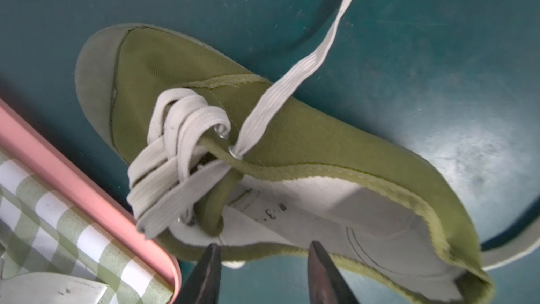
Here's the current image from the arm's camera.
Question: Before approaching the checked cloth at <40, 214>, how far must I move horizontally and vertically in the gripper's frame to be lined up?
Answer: 0.200 m left / 0.072 m down.

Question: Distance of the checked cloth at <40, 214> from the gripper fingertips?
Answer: Approx. 0.231 m.

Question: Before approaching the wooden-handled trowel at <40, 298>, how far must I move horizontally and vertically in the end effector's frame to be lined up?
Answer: 0.203 m left / 0.137 m down.

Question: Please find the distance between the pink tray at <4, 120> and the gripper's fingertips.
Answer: Approx. 0.271 m.

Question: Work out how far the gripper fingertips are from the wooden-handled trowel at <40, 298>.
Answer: Approx. 0.253 m.

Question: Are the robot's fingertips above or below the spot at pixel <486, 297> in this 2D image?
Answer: Above.

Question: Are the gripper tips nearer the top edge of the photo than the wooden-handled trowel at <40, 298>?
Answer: Yes.

